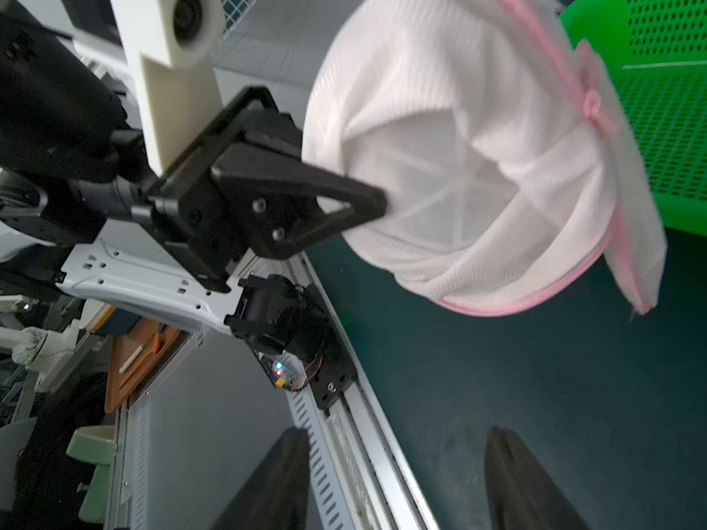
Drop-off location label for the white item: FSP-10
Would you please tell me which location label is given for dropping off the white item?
The drop-off location label for the white item is FSP-10.
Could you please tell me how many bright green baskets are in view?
One
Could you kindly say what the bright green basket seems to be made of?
Plastic
What's the camera depth reading for the laundry bag at x=448, y=110?
About 13.3 cm.
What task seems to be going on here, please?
Handling a mesh laundry bag
